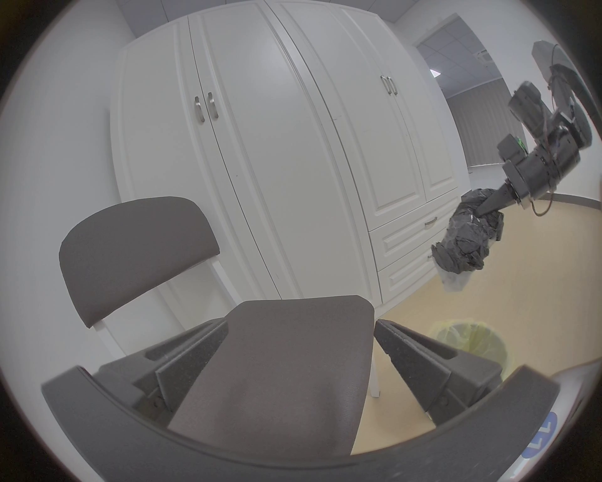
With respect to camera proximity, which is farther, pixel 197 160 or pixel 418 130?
pixel 418 130

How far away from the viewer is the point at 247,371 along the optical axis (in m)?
0.205

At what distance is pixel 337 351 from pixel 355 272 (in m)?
0.453

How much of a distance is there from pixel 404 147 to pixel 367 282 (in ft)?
2.047

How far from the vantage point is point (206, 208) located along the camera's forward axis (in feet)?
1.484

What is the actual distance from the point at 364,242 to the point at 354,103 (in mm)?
560

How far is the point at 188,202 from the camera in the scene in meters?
0.394

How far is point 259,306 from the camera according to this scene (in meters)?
0.398

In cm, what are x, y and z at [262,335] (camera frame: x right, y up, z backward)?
(-7.3, -18.0, -28.2)

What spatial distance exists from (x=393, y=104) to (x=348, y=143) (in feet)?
1.221

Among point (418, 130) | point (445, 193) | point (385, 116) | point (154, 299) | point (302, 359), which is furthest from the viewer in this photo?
point (445, 193)

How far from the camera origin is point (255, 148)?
458 mm

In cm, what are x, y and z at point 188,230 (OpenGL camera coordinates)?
(-28.9, 2.8, -36.9)

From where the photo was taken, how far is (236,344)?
0.898 feet

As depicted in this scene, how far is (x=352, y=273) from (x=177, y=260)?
1.896 ft

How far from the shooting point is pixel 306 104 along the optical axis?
0.465 m

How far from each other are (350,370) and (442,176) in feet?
3.373

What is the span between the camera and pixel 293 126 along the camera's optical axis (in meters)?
0.472

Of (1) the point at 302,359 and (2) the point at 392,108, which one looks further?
(2) the point at 392,108

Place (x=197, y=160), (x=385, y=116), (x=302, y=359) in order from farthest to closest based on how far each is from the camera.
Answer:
(x=385, y=116), (x=197, y=160), (x=302, y=359)

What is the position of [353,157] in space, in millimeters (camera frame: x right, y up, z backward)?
(194, 309, -539)

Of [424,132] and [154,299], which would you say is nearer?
[154,299]

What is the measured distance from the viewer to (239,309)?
40.9cm
